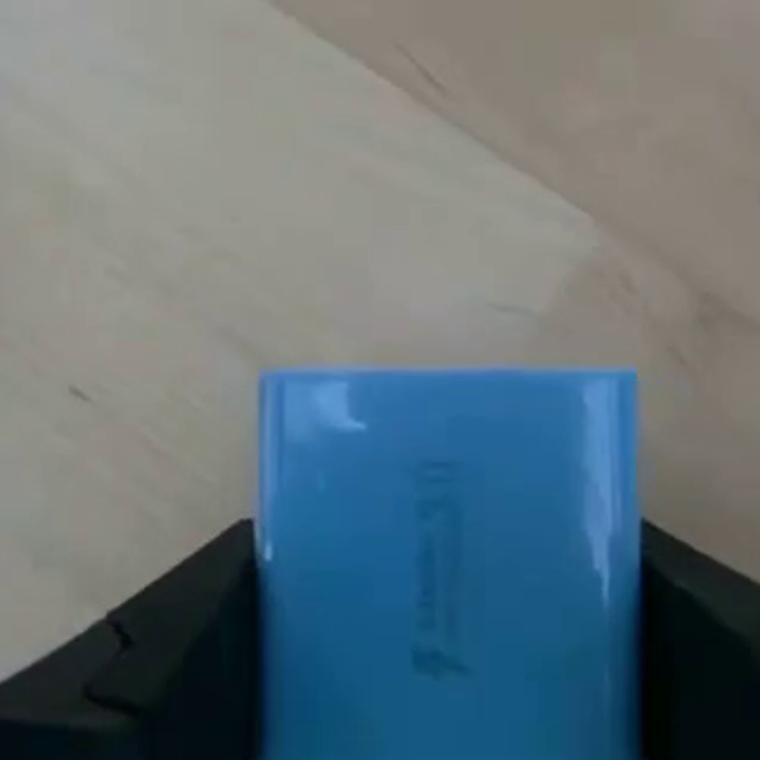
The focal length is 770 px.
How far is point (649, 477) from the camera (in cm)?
10.5
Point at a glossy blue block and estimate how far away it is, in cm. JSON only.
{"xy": [448, 512], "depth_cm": 8.8}
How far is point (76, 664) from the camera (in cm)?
6.6
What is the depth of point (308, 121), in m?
0.112
